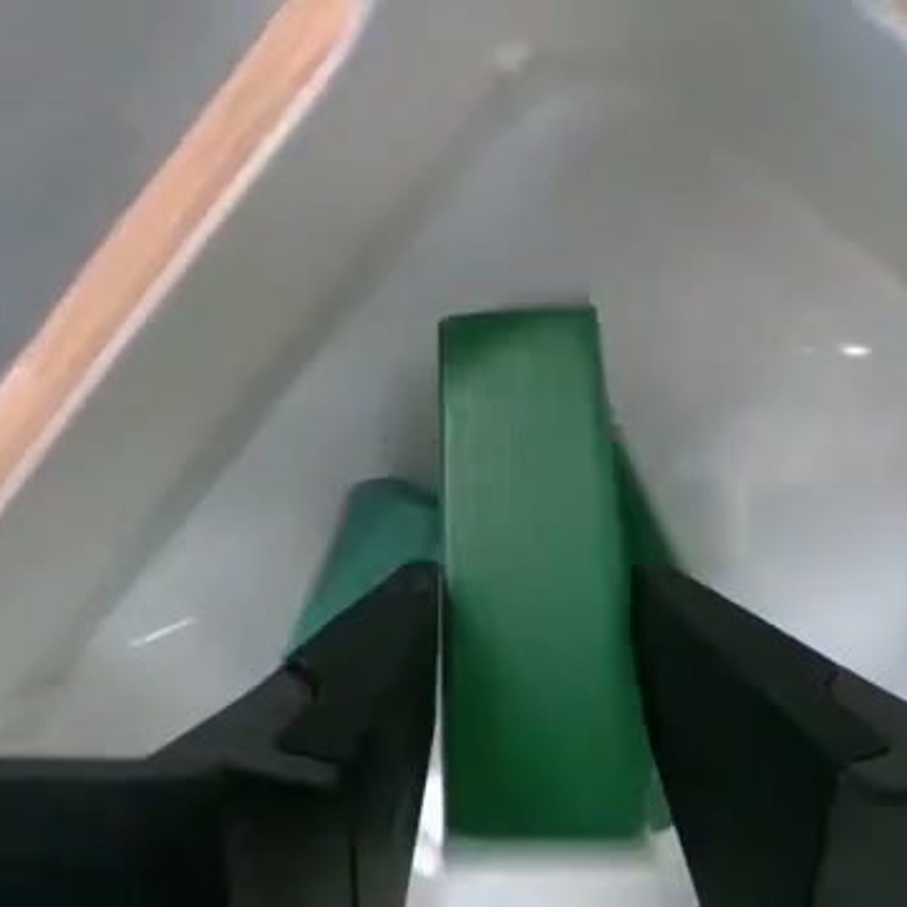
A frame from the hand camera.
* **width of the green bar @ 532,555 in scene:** 23 mm
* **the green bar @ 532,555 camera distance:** 102 mm
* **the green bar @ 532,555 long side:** 69 mm
